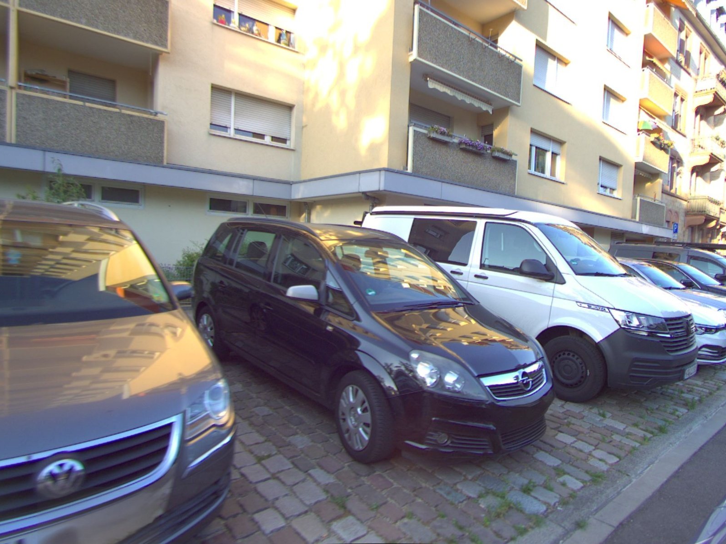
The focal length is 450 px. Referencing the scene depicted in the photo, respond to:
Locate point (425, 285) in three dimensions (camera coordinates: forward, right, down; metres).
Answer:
(4.27, 0.60, 0.12)

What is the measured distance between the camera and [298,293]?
3.58m

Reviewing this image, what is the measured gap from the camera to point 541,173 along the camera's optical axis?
14.7m

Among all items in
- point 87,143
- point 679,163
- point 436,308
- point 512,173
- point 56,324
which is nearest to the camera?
point 56,324

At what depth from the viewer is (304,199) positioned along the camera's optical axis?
12916 millimetres

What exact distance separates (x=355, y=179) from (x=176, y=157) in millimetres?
4745

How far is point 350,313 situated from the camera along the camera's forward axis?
3.37 meters

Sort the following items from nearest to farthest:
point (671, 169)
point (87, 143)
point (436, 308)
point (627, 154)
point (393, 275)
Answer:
point (436, 308) < point (393, 275) < point (87, 143) < point (627, 154) < point (671, 169)

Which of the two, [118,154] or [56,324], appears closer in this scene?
[56,324]

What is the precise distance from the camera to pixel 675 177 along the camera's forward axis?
935 inches

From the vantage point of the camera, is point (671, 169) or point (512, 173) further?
point (671, 169)

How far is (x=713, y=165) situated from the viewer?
26.3m

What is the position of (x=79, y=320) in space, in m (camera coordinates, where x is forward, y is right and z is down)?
(2.41, -1.47, 0.24)

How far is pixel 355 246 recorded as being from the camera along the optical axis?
164 inches

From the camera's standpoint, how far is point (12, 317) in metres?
2.26

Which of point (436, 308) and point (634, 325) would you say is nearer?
point (436, 308)

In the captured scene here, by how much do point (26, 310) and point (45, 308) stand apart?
0.10 m

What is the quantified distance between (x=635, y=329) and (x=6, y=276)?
5721 mm

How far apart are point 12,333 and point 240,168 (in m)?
11.0

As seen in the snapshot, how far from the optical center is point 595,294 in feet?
14.8

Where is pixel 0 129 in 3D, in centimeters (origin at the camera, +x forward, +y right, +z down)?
(936, -727, -275)

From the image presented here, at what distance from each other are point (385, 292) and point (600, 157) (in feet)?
56.0

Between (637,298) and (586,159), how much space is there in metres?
14.3
